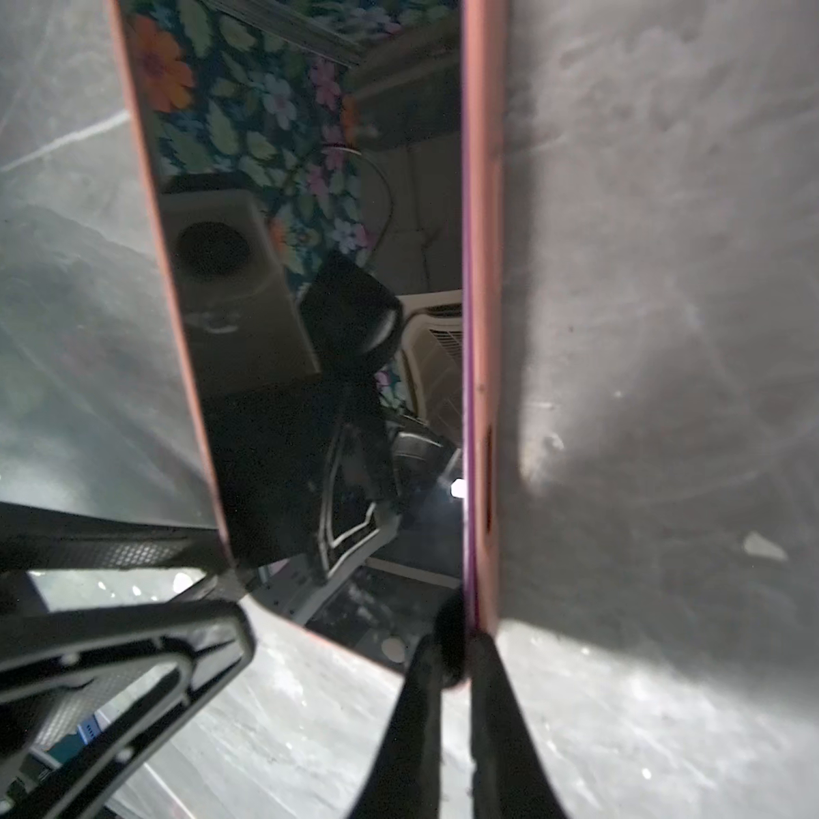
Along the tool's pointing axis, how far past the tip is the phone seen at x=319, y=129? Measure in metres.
0.032

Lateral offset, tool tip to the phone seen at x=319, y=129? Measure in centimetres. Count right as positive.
-2.2

